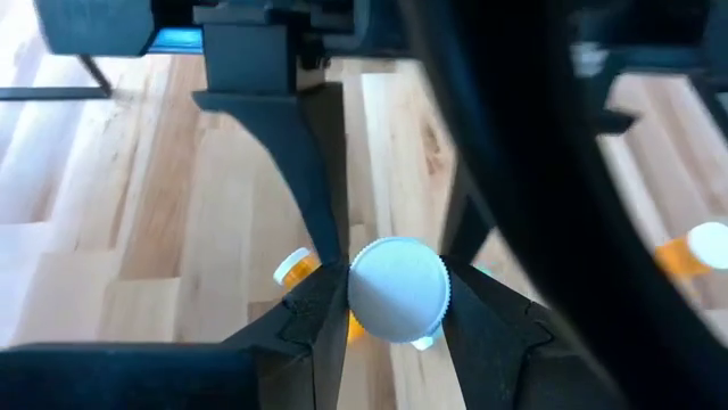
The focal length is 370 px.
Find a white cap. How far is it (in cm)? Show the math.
Location: (398, 275)
Endpoints: (399, 237), (399, 342)
Span in the image = 342 - 237 = 105 px
Physical span ~ 2.5 cm
Distance = focal length * physical span / span in the image = 370 * 2.5 / 105 = 8.8 cm
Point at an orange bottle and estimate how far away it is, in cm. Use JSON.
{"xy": [299, 265], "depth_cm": 22.4}
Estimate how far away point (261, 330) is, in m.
0.062
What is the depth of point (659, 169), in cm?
30.5
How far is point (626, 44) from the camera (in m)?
0.103
